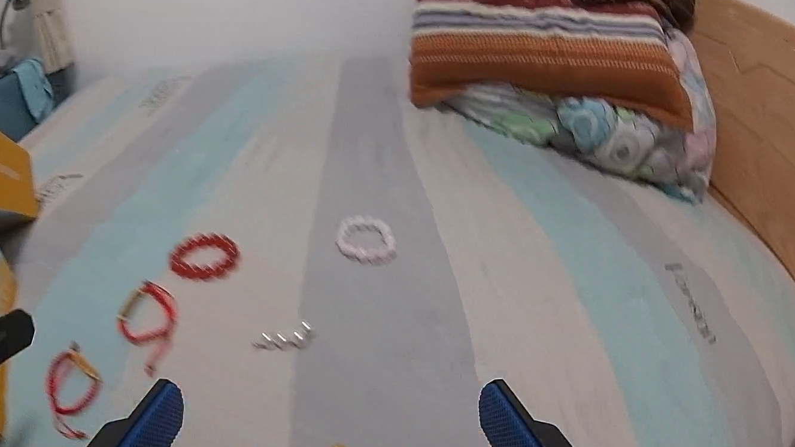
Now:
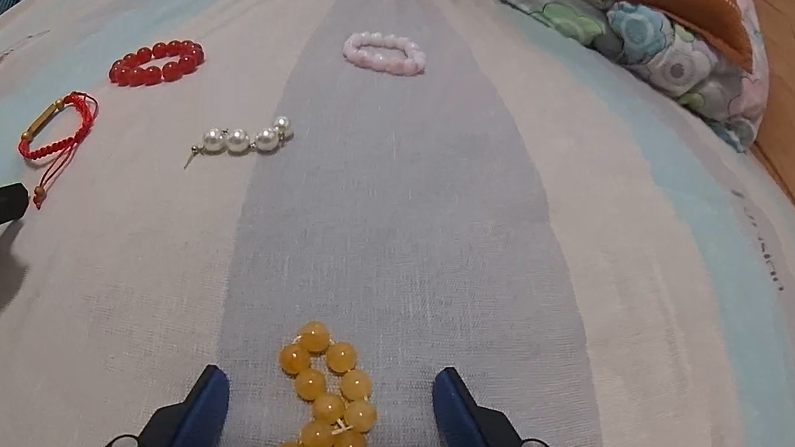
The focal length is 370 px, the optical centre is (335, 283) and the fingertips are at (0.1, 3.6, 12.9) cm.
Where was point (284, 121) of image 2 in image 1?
[308, 326]
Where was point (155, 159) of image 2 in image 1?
[231, 352]
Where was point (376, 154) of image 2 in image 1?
[364, 340]
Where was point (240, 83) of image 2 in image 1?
[271, 284]
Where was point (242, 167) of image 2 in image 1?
[287, 358]
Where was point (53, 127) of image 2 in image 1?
[143, 314]
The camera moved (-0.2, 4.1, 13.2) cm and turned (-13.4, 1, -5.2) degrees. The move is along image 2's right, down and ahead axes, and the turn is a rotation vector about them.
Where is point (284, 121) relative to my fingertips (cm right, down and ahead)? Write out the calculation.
Same point in image 1: (308, 326)
Lens distortion: too large to triangulate
Estimated depth ≈ 16.7 cm
Right of the camera ≈ -2.5 cm
Down from the camera ≈ -7.9 cm
From the fingertips = (right, down, depth) − fingertips = (-2.5, -7.9, 16.7) − (0.1, 3.6, 12.9) = (-2.6, -11.5, 3.8) cm
Would closing now pinch that exact spot? no
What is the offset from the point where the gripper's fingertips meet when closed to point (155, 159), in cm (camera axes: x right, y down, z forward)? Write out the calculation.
Same point in image 1: (231, 352)
Lens distortion: too large to triangulate
Estimated depth ≈ 16.0 cm
Right of the camera ≈ -8.9 cm
Down from the camera ≈ -6.1 cm
From the fingertips = (right, down, depth) − fingertips = (-8.9, -6.1, 16.0) − (0.1, 3.6, 12.9) = (-9.0, -9.7, 3.1) cm
Would closing now pinch that exact spot? no
